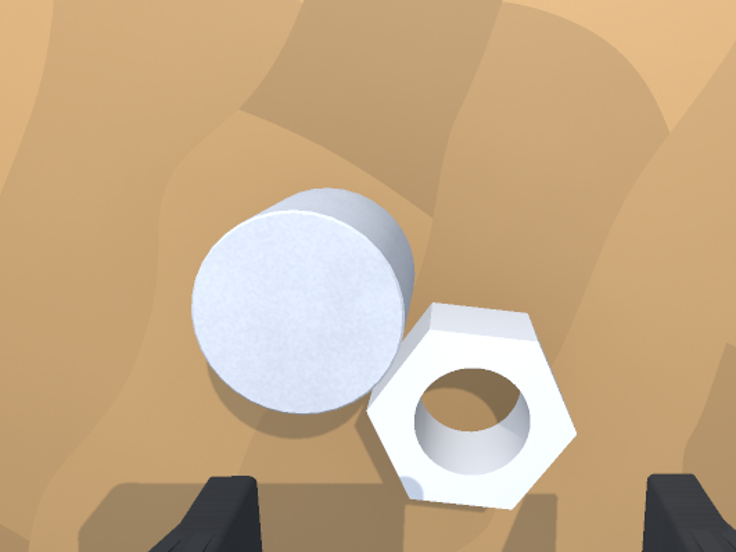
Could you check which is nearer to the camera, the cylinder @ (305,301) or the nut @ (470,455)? That's the cylinder.
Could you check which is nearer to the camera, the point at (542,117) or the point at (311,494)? That's the point at (542,117).
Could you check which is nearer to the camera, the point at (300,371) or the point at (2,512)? That's the point at (300,371).
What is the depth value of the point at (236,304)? Roughly 12.7 cm from the viewpoint.
